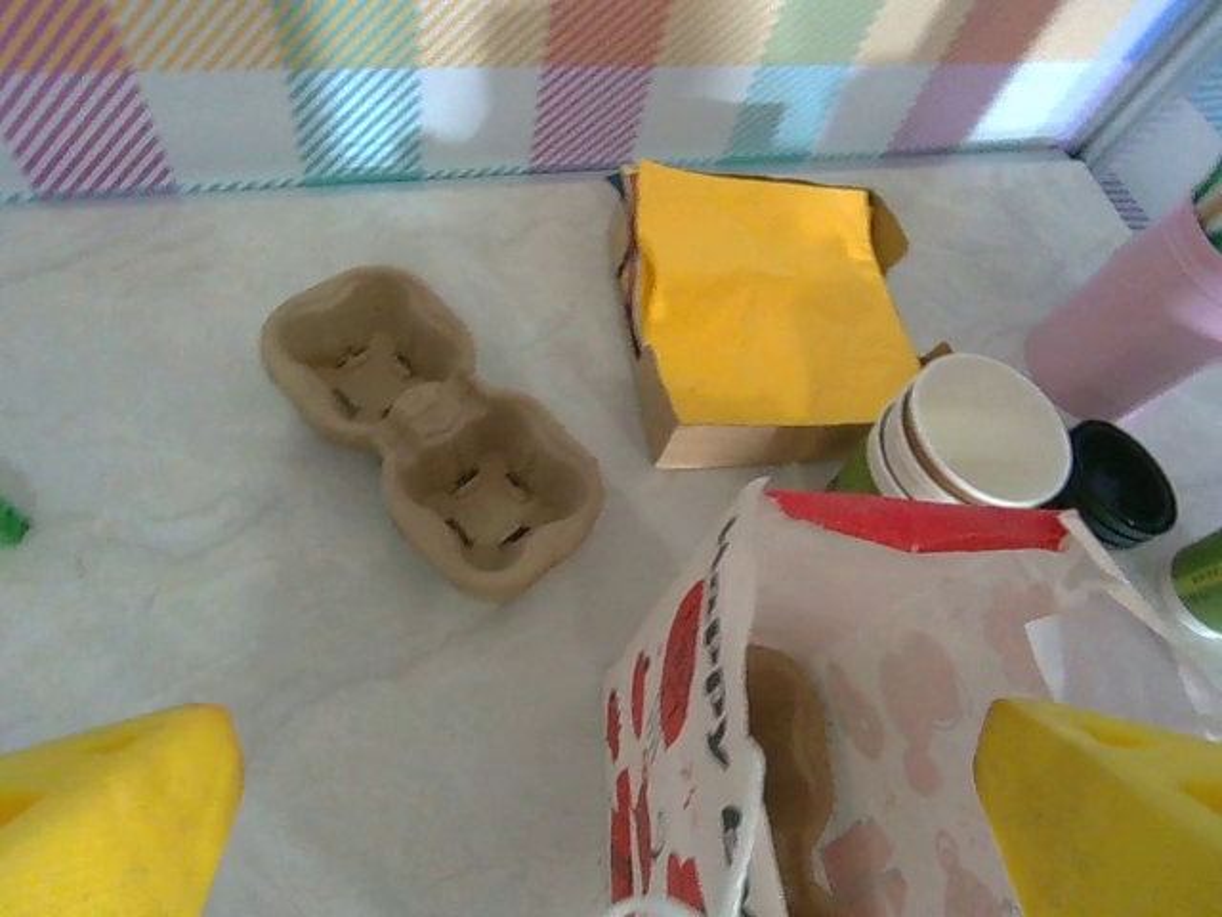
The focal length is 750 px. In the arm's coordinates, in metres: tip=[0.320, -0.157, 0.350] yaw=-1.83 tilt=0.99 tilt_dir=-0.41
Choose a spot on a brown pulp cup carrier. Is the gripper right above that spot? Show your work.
Brown pulp cup carrier: pixel (489, 486)
Going straight down, the gripper lands at: (462, 856)
Offset right in the picture ≈ -0.001 m
Offset up in the picture ≈ 0.194 m
Picture right, in the arm's axes = (cos(yaw), sin(yaw)) = (cos(-1.83), sin(-1.83)) = (-0.256, -0.967)
Picture up, in the arm's axes = (-sin(yaw), cos(yaw)) = (0.967, -0.256)
Move = offset right × picture right + offset up × picture up = -0.001 × (-0.256, -0.967) + 0.194 × (0.967, -0.256) = (0.188, -0.049) m
Target = tip + move = (0.320, -0.157) + (0.188, -0.049) = (0.508, -0.206) m
Length of the move = √(0.188² + (-0.049)²) = 0.194 m
Lined up (within 0.02 m)? 0.194 ≥ 0.02, so no
